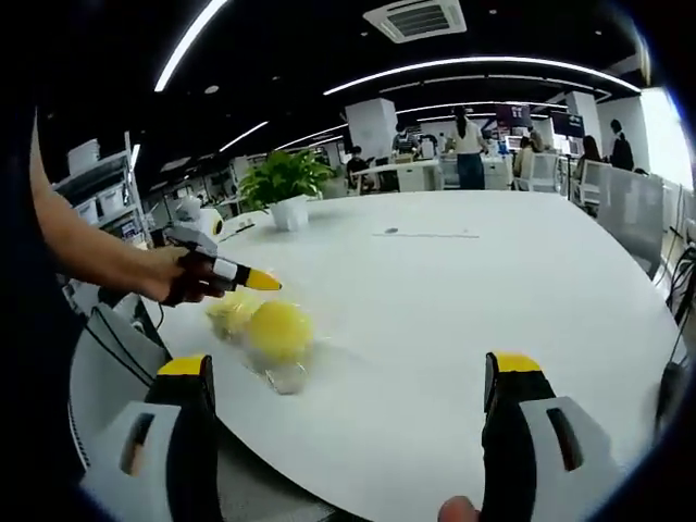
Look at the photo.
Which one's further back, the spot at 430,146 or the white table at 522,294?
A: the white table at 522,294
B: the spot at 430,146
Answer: B: the spot at 430,146
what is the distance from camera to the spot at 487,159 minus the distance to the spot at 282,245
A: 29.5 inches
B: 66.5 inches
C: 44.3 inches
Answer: B: 66.5 inches
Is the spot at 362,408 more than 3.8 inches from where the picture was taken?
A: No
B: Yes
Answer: B: Yes
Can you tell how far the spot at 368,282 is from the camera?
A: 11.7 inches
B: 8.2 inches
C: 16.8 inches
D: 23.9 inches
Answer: C: 16.8 inches
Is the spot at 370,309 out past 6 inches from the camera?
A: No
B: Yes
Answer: B: Yes
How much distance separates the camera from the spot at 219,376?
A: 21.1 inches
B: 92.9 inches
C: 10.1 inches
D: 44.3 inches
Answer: C: 10.1 inches
